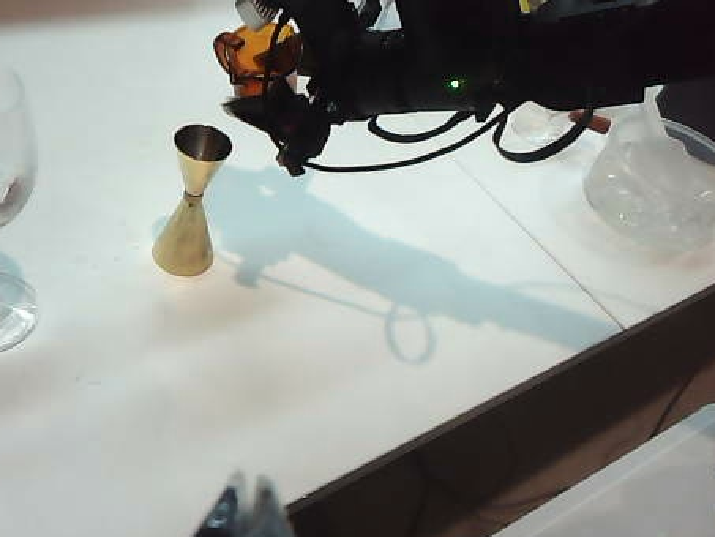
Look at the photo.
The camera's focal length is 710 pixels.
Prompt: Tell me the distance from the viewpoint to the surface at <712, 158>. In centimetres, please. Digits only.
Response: 83.7

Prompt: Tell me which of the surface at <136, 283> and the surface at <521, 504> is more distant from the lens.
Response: surface at <521, 504>

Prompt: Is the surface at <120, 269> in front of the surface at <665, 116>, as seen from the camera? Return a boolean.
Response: True

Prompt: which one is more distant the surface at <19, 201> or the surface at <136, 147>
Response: surface at <136, 147>

